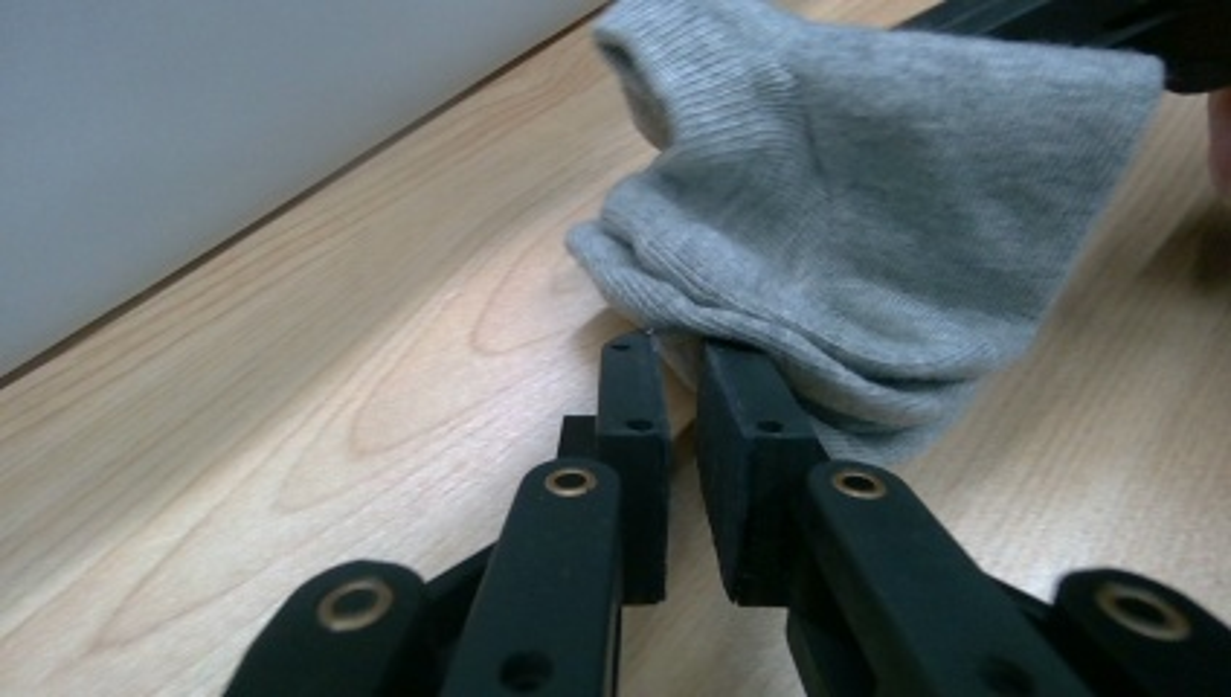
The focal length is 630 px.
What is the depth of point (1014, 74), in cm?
7.5
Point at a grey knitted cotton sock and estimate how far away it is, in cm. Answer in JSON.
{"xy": [849, 225], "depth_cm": 8.9}
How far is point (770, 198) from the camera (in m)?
0.09
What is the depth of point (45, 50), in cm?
9.5
